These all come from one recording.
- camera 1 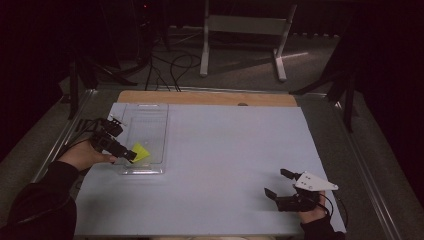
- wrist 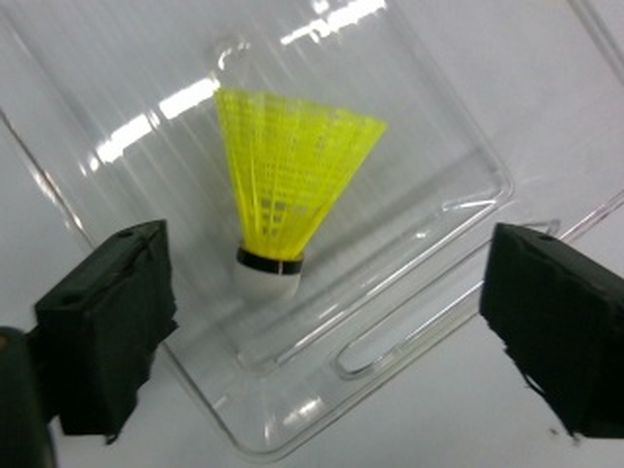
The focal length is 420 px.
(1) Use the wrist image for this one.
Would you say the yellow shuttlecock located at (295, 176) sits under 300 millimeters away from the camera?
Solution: Yes.
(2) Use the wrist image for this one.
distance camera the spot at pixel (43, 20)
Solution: 176 millimeters.
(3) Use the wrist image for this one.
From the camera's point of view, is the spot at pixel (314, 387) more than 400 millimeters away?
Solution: No.
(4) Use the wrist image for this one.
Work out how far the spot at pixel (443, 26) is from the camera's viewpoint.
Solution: 203 millimeters.
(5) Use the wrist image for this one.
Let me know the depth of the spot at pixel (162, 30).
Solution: 184 millimeters.
